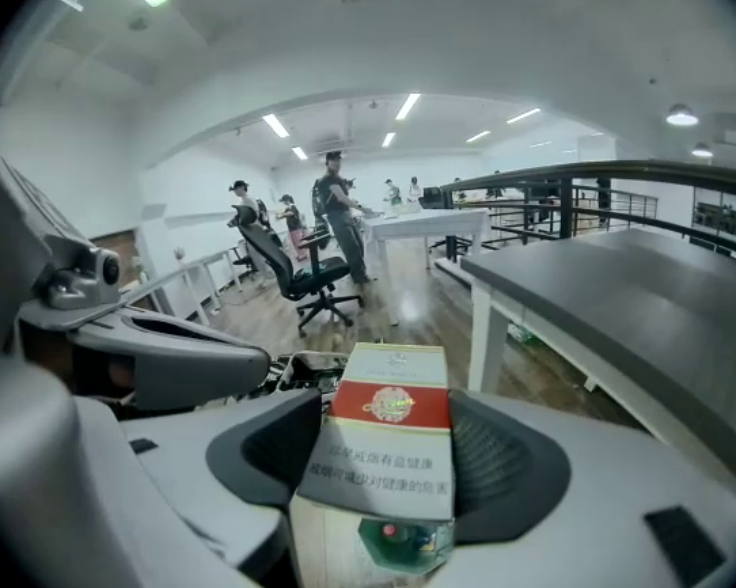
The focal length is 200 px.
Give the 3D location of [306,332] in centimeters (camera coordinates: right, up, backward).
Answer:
(-50.3, -30.8, -164.1)

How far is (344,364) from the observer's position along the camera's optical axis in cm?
113.2

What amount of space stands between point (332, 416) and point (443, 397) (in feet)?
0.173

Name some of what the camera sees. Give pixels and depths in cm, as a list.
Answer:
- box [387, 417]: 8.5 cm

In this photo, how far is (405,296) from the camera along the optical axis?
6.058 ft

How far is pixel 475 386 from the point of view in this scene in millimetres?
417

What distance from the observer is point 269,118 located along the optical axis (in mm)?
2639

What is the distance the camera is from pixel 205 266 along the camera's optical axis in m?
2.590

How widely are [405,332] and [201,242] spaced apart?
3658mm

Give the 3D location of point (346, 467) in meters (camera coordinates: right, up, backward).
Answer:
(-0.010, -0.069, -0.068)

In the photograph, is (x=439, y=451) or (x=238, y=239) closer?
(x=439, y=451)

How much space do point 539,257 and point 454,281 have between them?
1715mm

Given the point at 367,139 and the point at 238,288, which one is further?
the point at 367,139

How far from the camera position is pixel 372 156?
4843mm

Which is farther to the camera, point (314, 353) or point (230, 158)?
point (230, 158)

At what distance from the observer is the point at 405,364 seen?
10.4cm

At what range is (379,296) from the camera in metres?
1.963

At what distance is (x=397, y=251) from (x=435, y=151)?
3.674m
